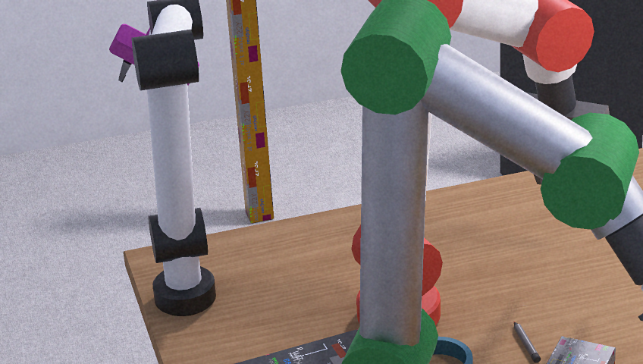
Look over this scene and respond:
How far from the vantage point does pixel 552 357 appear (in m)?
2.170

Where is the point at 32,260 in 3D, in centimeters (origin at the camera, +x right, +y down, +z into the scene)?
(-72.7, 19.7, 416.6)

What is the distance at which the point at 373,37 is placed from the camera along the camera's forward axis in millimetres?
1709

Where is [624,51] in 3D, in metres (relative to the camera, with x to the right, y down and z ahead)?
(0.782, -0.336, 4.276)

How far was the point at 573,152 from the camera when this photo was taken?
5.960ft

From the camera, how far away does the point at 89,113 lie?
182.92 inches

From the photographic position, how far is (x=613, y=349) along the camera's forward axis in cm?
217.7

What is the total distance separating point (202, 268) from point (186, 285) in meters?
0.054

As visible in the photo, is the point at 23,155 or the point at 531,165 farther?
the point at 23,155

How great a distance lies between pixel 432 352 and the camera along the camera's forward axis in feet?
6.551

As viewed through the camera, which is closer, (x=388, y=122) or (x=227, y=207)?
(x=388, y=122)

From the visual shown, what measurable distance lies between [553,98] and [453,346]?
0.358m

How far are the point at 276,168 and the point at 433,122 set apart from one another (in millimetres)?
489

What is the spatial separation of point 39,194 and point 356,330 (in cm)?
233.6

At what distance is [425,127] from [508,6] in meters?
0.364

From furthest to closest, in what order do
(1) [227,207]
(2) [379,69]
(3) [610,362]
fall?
(1) [227,207] → (3) [610,362] → (2) [379,69]

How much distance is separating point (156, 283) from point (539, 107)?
757mm

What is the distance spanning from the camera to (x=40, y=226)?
169.45 inches

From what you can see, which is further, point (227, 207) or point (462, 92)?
point (227, 207)

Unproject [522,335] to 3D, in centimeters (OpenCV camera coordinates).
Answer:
(27.2, 20.8, 224.6)

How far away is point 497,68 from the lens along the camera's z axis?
193.30 inches

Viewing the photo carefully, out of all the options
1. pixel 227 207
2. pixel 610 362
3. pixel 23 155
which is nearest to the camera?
pixel 610 362

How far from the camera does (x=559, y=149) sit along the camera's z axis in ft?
5.947
